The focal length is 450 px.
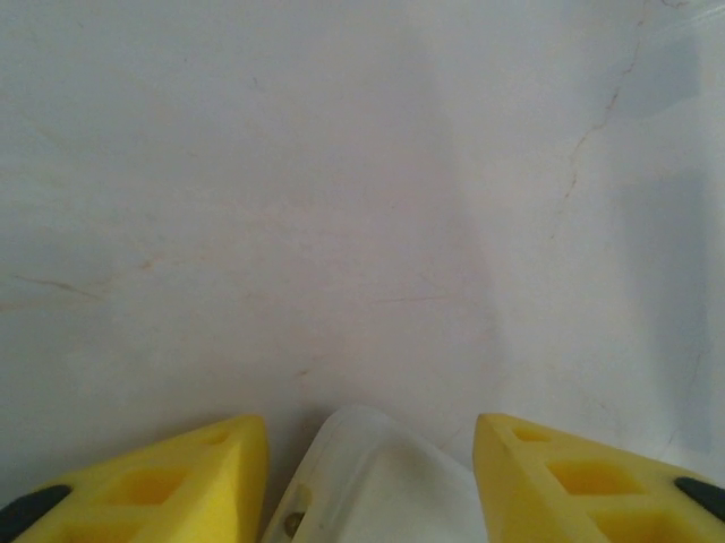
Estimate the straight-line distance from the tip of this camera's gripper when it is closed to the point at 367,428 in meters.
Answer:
0.013

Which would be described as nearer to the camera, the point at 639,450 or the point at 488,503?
the point at 488,503

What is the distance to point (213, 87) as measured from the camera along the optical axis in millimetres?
94

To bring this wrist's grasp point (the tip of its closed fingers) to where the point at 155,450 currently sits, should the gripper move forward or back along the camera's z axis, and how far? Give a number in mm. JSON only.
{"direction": "back", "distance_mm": 18}

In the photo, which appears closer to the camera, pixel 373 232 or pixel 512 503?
pixel 512 503

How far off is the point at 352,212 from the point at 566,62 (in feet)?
0.440

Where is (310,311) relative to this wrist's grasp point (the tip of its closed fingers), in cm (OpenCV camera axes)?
(-1.4, -2.5, 1.3)

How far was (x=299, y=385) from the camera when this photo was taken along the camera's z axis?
4.07 inches

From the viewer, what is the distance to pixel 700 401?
26.2 centimetres

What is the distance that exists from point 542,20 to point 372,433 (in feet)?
0.556

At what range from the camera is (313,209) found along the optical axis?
108mm

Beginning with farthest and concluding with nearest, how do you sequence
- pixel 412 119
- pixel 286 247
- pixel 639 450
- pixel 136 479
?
pixel 639 450
pixel 412 119
pixel 286 247
pixel 136 479

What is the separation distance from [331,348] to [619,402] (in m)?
0.159

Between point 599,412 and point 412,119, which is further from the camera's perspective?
point 599,412

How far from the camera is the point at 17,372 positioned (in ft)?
0.238

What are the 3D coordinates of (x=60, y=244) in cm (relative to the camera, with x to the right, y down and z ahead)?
(-5.3, -0.5, 7.7)

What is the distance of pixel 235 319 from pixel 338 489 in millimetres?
43

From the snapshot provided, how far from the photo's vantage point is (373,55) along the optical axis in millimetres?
121

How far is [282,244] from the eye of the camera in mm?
102

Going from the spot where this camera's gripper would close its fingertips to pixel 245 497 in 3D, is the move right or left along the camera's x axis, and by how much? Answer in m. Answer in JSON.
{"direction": "left", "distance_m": 0.023}

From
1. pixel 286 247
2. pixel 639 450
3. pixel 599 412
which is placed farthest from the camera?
pixel 639 450

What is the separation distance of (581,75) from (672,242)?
118mm

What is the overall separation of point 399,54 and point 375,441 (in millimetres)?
105

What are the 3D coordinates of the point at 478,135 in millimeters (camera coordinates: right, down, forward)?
(38, -45, 147)

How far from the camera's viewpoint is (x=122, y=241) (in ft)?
0.271

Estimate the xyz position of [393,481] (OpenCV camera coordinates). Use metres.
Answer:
(0.007, 0.049, 0.103)

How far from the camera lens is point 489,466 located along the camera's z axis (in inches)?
3.30
